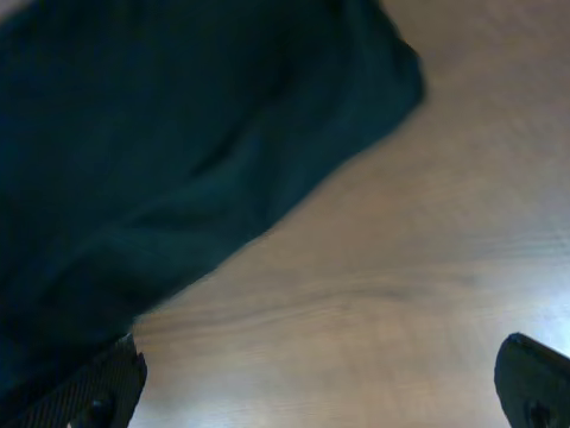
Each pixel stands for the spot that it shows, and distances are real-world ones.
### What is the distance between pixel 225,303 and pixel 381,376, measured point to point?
0.138 metres.

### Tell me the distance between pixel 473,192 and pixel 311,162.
0.115 metres.

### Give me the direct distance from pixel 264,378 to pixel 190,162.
0.187 metres.

